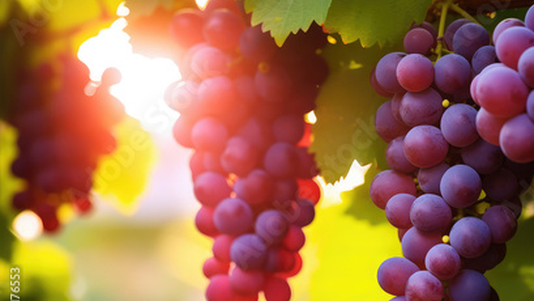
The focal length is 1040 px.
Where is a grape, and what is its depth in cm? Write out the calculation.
Pixel: (502, 94)
Endpoints: (486, 68), (515, 115)
Size in the image = sqrt((515 - 486)**2 + (115 - 68)**2) = 55 px
Real size ~ 2.0 cm
Distance = focal length * real size / size in the image = 1040 * 2.0 / 55 = 37.8 cm
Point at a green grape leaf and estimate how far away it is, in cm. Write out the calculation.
Pixel: (346, 111)
Endpoints: (337, 179), (353, 45)
Size in the image = sqrt((353 - 337)**2 + (179 - 45)**2) = 135 px
Real size ~ 6.7 cm
Distance = focal length * real size / size in the image = 1040 * 6.7 / 135 = 51.6 cm
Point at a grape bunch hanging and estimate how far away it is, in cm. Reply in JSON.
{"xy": [248, 147], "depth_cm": 52.2}
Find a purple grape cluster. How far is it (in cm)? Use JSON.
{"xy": [443, 198], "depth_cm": 43.1}
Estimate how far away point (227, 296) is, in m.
0.537
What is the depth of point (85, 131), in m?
0.697
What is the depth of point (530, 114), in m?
0.384
